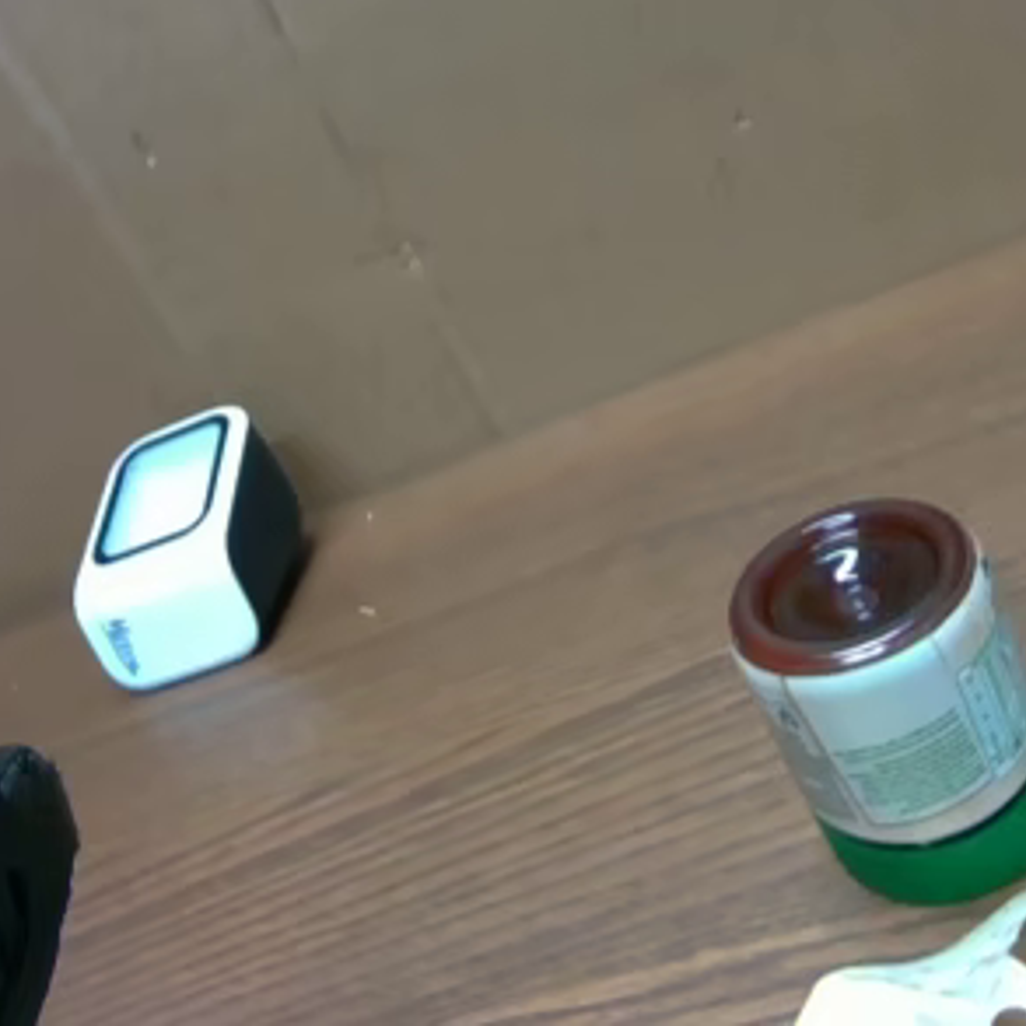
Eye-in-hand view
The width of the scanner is 11.7 centimeters.
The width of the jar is 6.0 centimeters.
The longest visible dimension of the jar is 10.0 centimeters.
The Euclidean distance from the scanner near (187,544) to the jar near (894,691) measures 39.5 centimeters.
